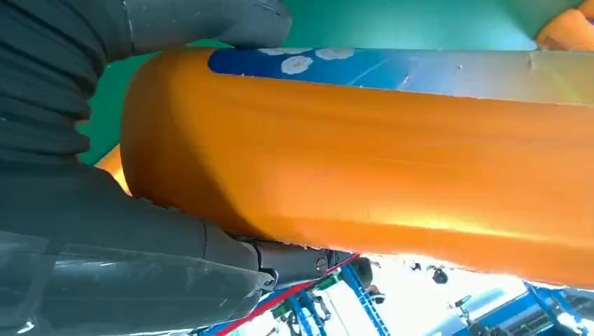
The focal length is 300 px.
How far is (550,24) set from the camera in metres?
0.654

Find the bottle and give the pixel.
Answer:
(391, 161)

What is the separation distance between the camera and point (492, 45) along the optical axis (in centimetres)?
60.7

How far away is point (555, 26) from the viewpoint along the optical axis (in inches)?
25.58
